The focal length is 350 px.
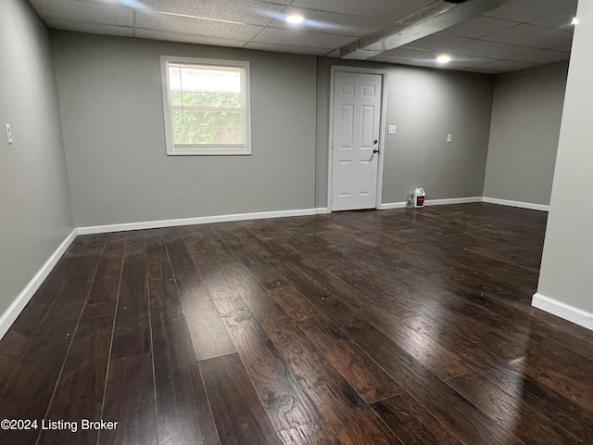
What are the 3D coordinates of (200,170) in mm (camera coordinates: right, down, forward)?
(-1243, -678, 4598)

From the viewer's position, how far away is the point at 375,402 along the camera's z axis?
147 centimetres

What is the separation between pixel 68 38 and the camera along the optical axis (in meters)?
3.80

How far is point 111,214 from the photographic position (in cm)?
427

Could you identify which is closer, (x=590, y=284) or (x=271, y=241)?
(x=590, y=284)

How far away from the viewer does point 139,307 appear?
234 centimetres

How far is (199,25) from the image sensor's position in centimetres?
359

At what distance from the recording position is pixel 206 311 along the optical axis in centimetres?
227

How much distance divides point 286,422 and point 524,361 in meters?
1.24

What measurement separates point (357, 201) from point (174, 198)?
278 centimetres

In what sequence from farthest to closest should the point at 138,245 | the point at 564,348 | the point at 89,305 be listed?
the point at 138,245 → the point at 89,305 → the point at 564,348

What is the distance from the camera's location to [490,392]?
5.02 feet

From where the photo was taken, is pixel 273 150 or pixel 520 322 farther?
pixel 273 150

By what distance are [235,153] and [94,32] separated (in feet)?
6.50

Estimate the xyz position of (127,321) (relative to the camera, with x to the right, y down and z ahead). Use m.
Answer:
(-1.03, 0.60, 2.16)

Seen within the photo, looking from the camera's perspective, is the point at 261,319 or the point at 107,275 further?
the point at 107,275

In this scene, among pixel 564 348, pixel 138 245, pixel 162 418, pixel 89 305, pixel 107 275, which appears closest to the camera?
pixel 162 418

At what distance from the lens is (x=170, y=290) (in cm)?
260

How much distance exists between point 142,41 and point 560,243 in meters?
4.47

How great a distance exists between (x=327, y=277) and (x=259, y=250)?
943 millimetres

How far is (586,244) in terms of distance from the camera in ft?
6.77

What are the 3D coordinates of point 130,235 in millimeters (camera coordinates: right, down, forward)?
(-1928, 156, 4113)

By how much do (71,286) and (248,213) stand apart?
2.55 meters
